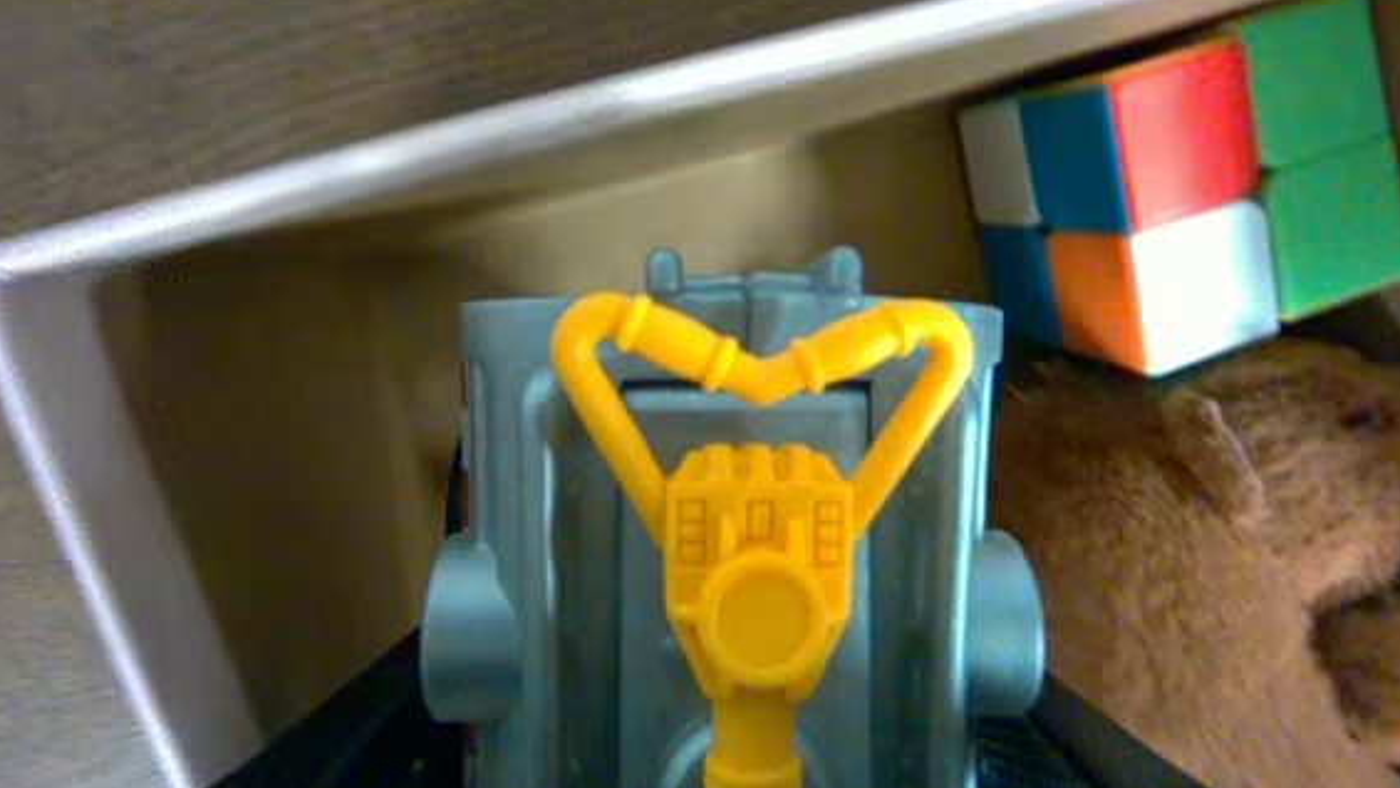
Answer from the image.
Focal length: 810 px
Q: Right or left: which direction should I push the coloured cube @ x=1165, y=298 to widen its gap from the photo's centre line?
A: right
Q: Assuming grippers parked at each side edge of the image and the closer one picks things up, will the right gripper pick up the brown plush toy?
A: yes
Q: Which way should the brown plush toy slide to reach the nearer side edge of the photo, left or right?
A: right
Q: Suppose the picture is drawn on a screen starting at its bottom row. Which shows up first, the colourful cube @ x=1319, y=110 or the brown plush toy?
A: the brown plush toy
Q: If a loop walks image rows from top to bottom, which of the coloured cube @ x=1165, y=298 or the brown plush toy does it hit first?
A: the coloured cube
